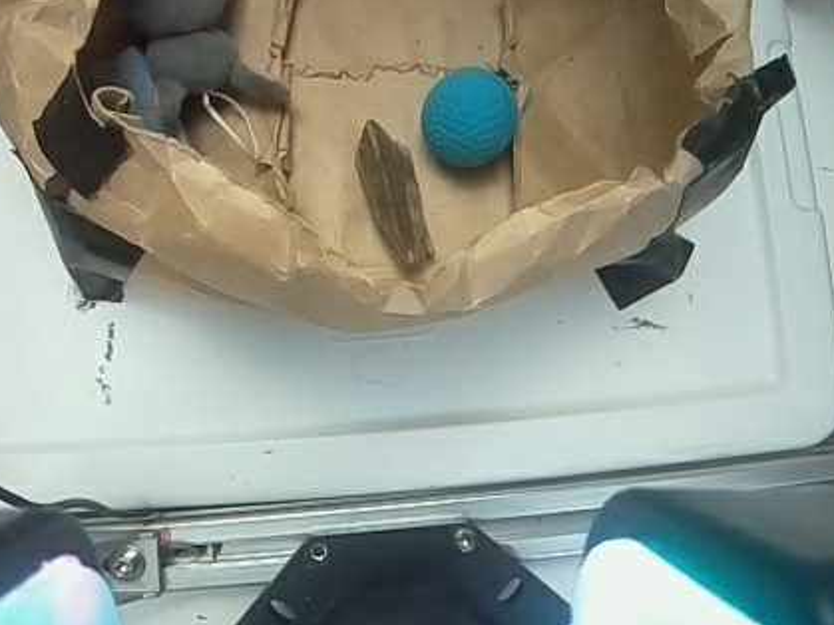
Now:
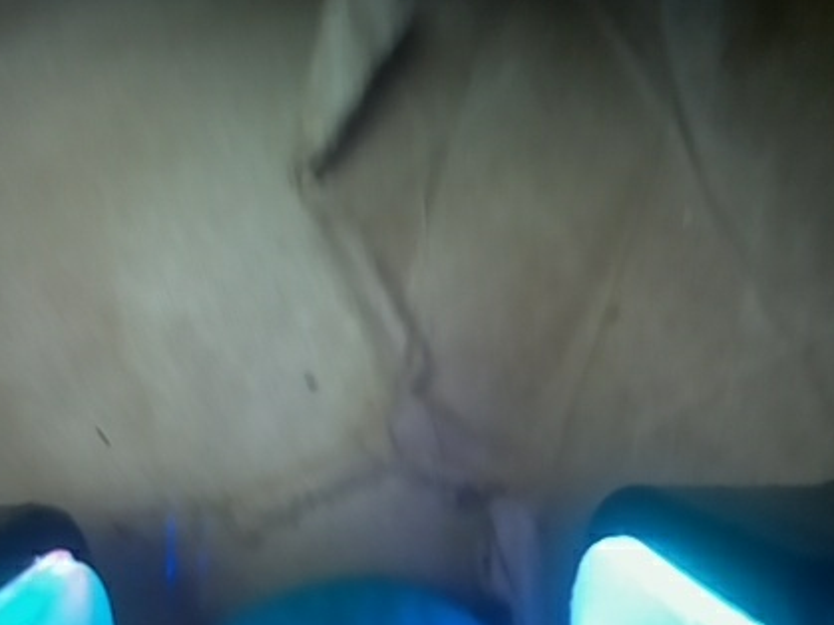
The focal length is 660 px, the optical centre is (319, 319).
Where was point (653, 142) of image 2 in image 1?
[601, 15]
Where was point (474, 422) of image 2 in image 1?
[521, 68]
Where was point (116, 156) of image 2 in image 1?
out of view
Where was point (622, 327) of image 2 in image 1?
[571, 62]
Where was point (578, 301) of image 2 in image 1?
[562, 49]
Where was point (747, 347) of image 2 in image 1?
[606, 81]
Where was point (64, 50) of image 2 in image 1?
out of view
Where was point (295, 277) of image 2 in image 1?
[486, 17]
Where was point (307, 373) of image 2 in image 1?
[480, 42]
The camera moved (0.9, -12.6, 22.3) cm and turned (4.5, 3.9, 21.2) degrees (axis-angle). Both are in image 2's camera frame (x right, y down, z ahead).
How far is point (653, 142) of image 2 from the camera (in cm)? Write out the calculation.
In image 1: (601, 15)
Lens distortion: too large to triangulate
Depth by eye ≈ 8.8 cm
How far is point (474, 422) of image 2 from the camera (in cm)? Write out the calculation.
In image 1: (521, 68)
Lens distortion: small
With the camera's turn undone = (521, 68) rotated by (-4.5, -3.9, -21.2) degrees = (379, 82)
Parallax in y = 82 - 422 = -340 px
Pixels from centre = 82 - 319 = -237 px
Depth = (focal length * move down - pixels from centre * move ahead) / parallax = (660 * (-12.6) - (-237) * 22.3) / (-340) = (-8316 - (-5285.1)) / (-340) = -3030.9 / (-340) = 8.9 cm
